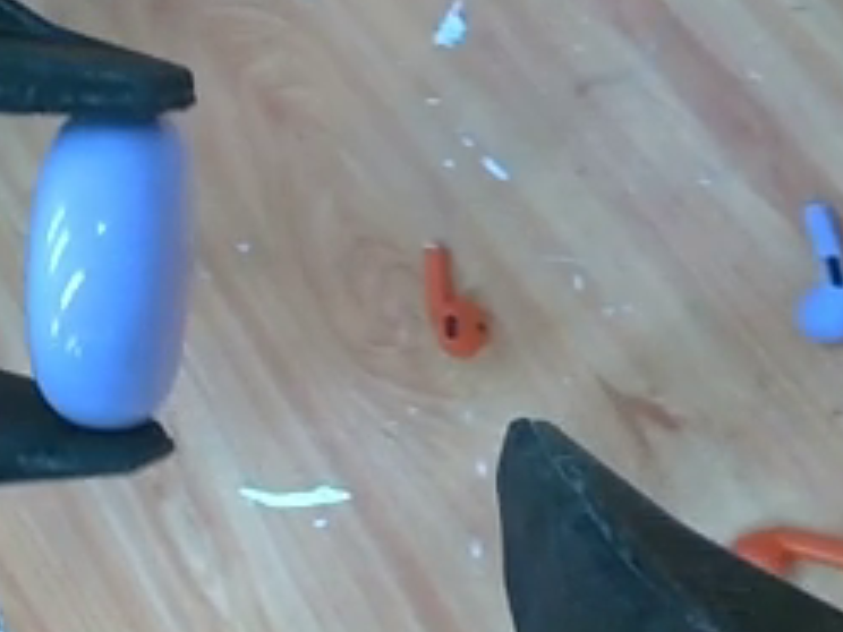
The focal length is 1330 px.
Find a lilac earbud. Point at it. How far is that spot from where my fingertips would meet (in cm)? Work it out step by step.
Where the fingertips would meet: pixel (235, 454), depth: about 14.9 cm
Lilac earbud: pixel (834, 314), depth: about 30.1 cm
Forward = object depth - fingertip depth = 30.1 - 14.9 = 15.2 cm
Right of the fingertips: about 13.0 cm
Down from the fingertips: about -1.2 cm
Straight-line distance = sqrt(forward^2 + right^2 + down^2) = sqrt(15.2^2 + 13.0^2 + (-1.2)^2) = 20.0 cm
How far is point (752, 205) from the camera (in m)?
0.321
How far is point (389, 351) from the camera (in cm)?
36.3
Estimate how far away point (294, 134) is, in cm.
38.3
